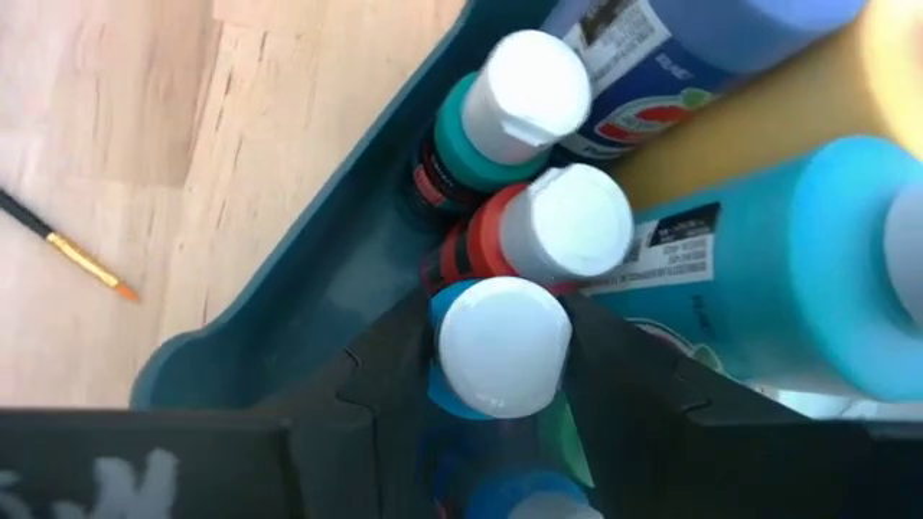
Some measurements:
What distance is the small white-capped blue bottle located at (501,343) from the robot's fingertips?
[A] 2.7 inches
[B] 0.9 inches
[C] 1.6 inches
B
